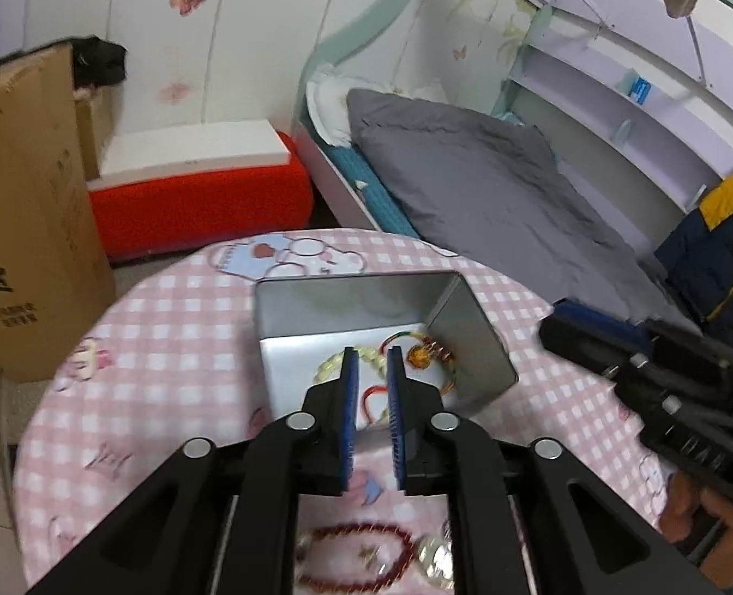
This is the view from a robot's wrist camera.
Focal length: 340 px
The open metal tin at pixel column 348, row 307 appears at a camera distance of 23cm.
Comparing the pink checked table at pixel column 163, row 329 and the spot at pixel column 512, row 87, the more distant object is the spot at pixel column 512, row 87.
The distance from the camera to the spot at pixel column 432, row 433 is 8cm.
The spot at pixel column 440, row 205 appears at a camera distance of 83cm.
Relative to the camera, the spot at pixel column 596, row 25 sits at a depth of 93cm.
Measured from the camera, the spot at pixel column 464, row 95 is 145cm away.
